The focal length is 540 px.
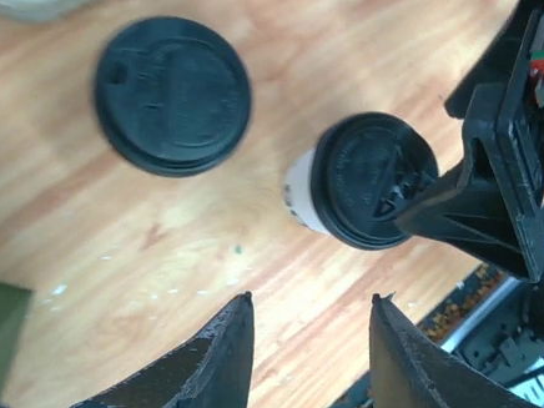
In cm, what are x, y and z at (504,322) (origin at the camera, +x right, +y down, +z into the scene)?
(22.6, 11.5, 50.0)

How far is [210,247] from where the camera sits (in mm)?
427

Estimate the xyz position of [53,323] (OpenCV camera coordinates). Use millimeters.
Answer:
(-155, 86, 391)

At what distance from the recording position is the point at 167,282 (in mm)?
416

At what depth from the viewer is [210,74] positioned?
314mm

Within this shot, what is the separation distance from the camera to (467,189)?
0.707ft

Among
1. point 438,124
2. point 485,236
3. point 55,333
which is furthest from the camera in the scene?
point 438,124

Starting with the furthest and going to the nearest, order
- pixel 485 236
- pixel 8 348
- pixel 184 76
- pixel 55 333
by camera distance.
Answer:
pixel 55 333 → pixel 8 348 → pixel 184 76 → pixel 485 236

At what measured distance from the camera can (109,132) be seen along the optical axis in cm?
30.3

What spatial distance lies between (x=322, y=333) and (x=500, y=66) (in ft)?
0.863

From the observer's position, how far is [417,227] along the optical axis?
274mm

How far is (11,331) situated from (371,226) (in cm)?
23.0

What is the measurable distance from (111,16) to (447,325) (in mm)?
393

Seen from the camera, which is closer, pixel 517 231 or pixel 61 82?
pixel 517 231

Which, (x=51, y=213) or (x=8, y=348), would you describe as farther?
(x=51, y=213)

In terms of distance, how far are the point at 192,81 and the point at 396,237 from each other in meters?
0.157

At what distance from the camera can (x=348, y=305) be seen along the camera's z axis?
459mm

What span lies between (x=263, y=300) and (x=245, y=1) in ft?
0.788

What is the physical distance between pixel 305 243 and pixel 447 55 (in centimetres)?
22.6

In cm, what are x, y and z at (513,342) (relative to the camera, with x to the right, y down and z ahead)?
(23.5, 13.5, 49.9)

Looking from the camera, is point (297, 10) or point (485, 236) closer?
point (485, 236)

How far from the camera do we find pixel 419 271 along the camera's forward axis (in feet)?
1.580

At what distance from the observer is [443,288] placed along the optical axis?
1.603 feet
